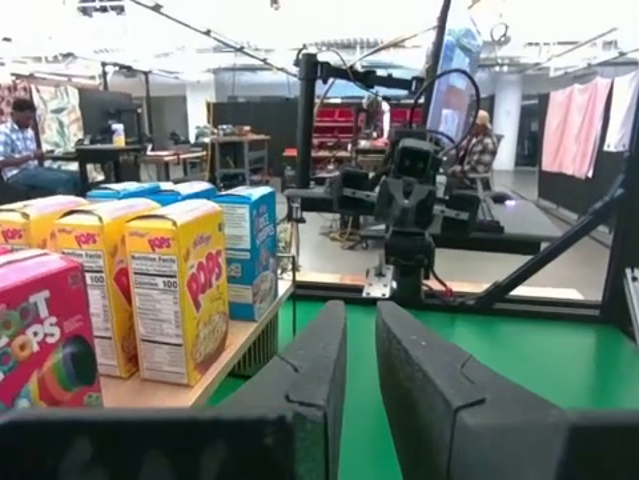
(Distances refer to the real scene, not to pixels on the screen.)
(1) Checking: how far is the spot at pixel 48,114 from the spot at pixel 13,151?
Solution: 64.2cm
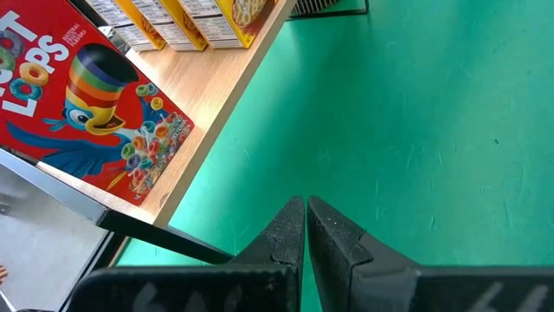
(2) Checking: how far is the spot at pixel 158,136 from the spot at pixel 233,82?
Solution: 7.1cm
